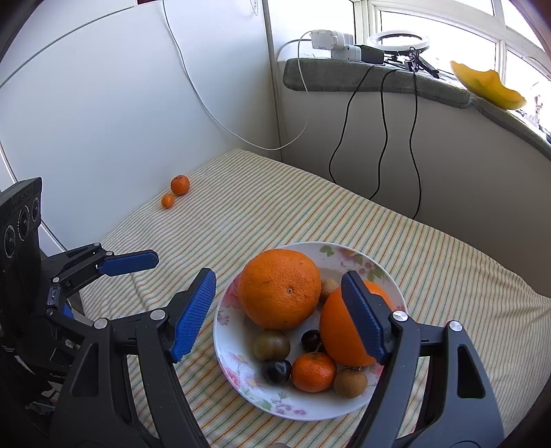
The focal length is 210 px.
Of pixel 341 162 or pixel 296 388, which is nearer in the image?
pixel 296 388

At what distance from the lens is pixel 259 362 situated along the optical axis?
155 millimetres

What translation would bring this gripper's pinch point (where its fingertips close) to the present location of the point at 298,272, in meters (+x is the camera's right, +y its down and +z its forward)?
(0.015, 0.007, 0.035)

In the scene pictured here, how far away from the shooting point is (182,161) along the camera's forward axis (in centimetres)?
41.2

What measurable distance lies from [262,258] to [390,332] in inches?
4.79

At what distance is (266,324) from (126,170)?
369mm

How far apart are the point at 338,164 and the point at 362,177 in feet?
0.218

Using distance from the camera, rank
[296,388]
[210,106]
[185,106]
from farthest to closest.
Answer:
1. [210,106]
2. [185,106]
3. [296,388]

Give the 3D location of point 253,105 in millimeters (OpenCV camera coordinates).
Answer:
(-61, -282, 479)

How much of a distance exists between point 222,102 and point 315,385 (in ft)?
1.664

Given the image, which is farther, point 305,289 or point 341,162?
point 341,162

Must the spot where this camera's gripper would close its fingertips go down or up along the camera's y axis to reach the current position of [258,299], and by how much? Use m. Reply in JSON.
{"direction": "down", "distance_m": 0.026}

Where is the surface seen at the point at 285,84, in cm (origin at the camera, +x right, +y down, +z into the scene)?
(1.8, -32.7, 44.6)

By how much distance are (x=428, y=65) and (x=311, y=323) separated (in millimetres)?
588

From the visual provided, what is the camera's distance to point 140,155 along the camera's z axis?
333mm

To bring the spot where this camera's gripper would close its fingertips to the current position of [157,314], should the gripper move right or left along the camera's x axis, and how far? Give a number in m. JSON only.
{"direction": "left", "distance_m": 0.049}

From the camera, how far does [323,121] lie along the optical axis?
17.44 inches

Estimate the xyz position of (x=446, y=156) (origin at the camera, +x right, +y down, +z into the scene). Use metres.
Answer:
(0.316, -0.114, 0.291)

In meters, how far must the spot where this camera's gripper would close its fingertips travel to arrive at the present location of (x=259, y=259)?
0.046

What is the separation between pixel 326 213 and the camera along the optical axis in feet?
0.982

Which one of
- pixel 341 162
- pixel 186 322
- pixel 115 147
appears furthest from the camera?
pixel 341 162

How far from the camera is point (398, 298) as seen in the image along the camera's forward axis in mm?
165

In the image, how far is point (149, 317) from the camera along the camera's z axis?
0.215ft

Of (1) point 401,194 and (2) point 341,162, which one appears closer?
(1) point 401,194

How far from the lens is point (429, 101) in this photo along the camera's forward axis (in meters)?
0.260

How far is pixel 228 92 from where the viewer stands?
0.412 metres

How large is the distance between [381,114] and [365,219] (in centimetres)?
22.1
